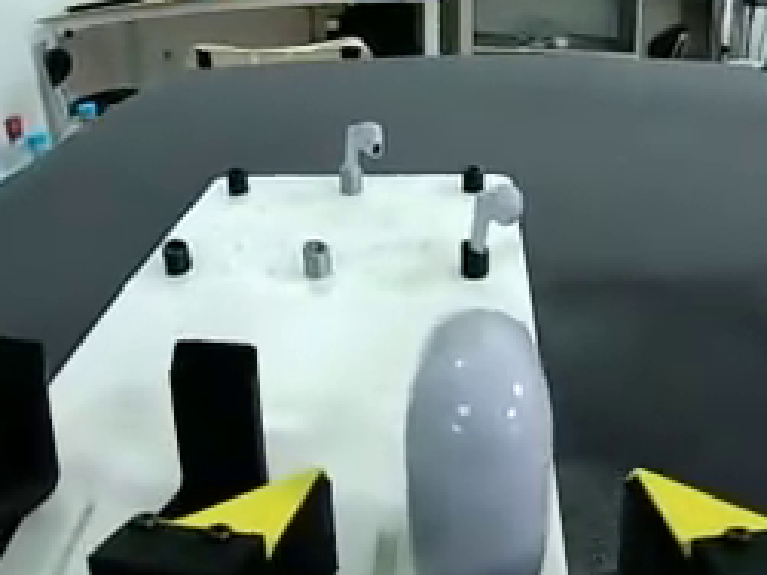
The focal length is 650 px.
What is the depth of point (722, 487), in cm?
15.6
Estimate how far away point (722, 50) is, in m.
2.37
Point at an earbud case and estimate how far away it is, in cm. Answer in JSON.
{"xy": [478, 448], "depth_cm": 8.9}
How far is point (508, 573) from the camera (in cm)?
9.1
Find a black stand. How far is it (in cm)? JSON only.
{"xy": [218, 402], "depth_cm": 13.2}
